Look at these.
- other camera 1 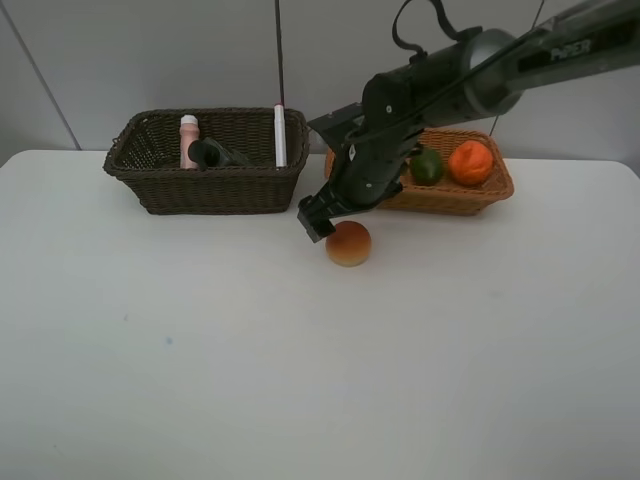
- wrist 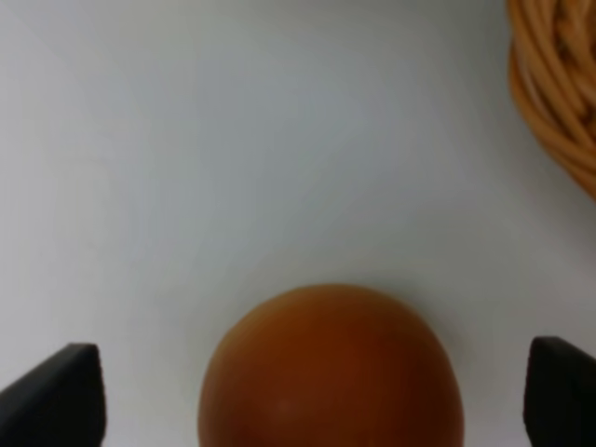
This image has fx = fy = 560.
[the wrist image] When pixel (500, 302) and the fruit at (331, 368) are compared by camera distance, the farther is pixel (500, 302).
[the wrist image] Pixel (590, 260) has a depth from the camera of 0.19 metres.
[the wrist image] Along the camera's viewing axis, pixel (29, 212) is 0.18 metres out.
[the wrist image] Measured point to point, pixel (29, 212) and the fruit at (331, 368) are 0.11 metres apart.
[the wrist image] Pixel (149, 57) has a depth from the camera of 0.18 metres.
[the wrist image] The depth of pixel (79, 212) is 0.18 metres.
